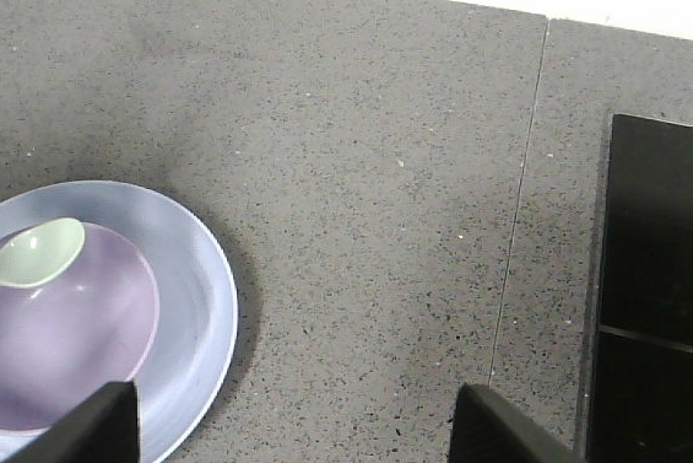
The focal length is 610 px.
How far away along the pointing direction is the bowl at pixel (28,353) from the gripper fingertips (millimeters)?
About 252 millimeters, forward only.
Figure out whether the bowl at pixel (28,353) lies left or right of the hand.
Pretty sure it's left.
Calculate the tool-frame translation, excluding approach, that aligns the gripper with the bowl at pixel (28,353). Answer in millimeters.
The gripper should go 174 millimeters to the left and 120 millimeters down.
